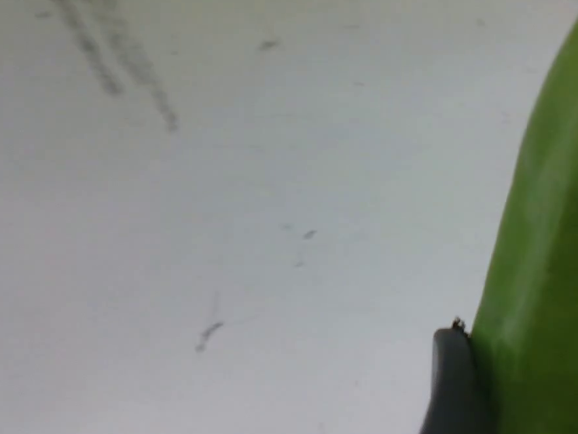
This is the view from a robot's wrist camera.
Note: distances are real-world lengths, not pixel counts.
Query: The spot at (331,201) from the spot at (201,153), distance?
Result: 5.2 cm.
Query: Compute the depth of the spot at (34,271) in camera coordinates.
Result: 25.2 cm.
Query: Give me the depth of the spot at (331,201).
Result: 22.9 cm.
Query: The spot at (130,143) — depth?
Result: 23.0 cm.
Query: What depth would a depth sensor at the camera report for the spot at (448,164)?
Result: 21.9 cm.
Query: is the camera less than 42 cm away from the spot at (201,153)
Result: Yes.
